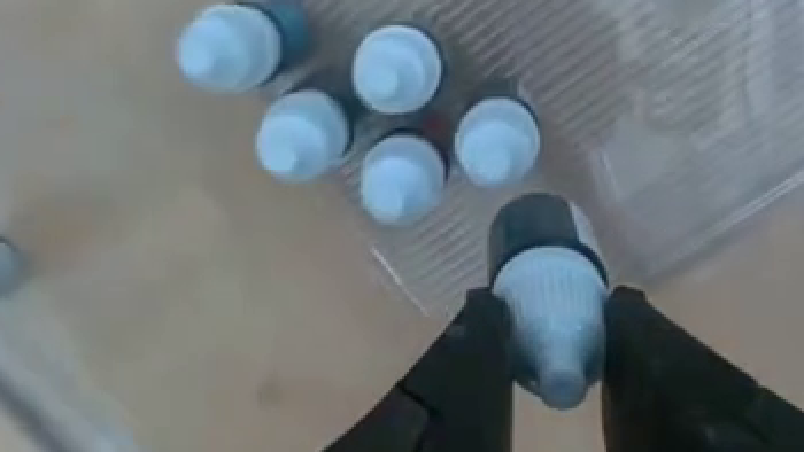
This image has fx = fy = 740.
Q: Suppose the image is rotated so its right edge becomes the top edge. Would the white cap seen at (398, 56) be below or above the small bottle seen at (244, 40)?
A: above
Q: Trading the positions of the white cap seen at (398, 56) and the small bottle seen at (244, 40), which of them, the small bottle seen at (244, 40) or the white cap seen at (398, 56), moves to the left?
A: the white cap
